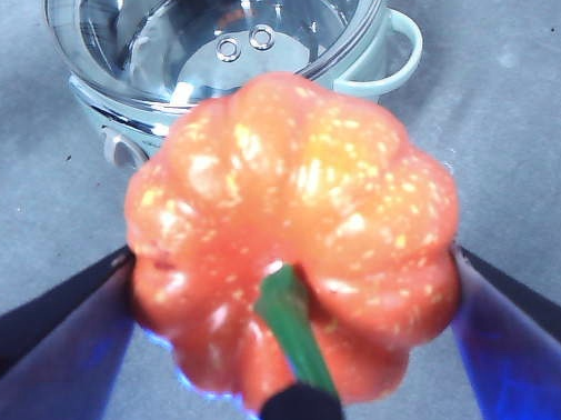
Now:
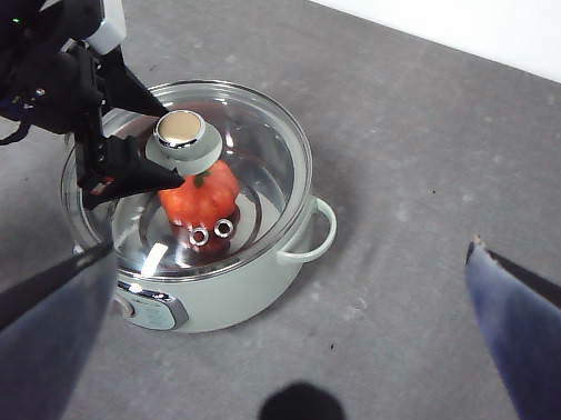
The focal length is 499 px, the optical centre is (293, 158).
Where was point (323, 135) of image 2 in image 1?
out of view
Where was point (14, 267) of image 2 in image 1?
[23, 121]
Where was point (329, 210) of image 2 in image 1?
[411, 27]
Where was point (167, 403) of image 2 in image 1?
hidden
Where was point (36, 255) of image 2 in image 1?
[47, 107]
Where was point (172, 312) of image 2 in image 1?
hidden
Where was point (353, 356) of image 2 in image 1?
hidden
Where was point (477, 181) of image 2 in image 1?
out of view
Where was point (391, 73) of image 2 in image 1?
out of view
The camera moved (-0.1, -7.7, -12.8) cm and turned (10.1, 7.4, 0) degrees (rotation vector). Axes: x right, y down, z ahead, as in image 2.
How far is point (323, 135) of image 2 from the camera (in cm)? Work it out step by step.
Same point in image 1: out of view, so can't triangulate
Estimated depth ≈ 69.8 cm
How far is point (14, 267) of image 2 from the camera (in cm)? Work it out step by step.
Same point in image 1: (23, 121)
Lens distortion: small
Without the rotation = (23, 121) rotated by (-10.1, -7.4, 0) degrees = (-68, 210)
Parallax in x = -68 - 14 = -82 px
Pixels from centre = -68 - 293 = -361 px
Depth = (focal length × move right - pixels from centre × move ahead) / parallax = (499 × (-0.1) - (-361) × (-12.8)) / (-82) = (-49.9 - 4620.8) / (-82) = -4670.7 / (-82) = 57.0 cm
